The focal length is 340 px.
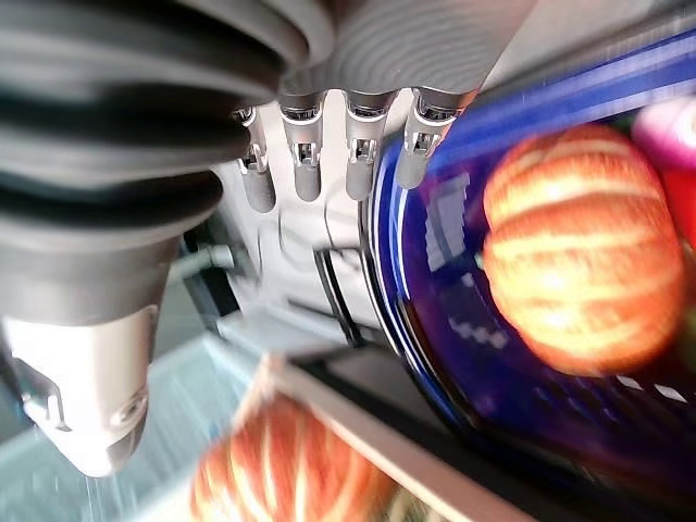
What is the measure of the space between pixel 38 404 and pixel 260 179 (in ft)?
0.418

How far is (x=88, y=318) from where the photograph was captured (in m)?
0.062

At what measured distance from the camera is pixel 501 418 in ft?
1.188

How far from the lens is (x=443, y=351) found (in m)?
0.387

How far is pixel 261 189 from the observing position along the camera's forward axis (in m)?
0.180

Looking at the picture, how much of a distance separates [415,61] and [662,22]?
17.9 centimetres

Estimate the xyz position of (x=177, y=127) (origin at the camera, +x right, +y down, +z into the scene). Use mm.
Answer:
(-22, -22, 51)

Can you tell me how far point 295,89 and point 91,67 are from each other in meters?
0.055

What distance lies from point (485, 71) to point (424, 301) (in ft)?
1.020

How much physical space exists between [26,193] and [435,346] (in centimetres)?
38.3

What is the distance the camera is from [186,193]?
6.2 centimetres

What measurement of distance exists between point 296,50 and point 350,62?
0.020 meters

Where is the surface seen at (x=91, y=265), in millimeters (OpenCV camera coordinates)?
(-39, -2, 57)

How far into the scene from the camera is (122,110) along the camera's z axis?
0.151 ft

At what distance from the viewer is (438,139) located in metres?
0.157

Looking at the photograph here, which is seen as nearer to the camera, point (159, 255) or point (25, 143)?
point (25, 143)

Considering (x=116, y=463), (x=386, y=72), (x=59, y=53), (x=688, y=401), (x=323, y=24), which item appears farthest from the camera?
(x=688, y=401)

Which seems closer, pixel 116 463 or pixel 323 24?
pixel 323 24

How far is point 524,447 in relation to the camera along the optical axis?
33.1 centimetres

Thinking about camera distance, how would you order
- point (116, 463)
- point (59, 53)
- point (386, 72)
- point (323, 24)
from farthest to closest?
point (116, 463) → point (386, 72) → point (323, 24) → point (59, 53)

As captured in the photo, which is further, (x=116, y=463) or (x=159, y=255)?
(x=116, y=463)

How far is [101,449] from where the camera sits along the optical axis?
4.17 inches

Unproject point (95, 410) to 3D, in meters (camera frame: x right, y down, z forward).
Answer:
(-0.052, 0.030, 0.077)
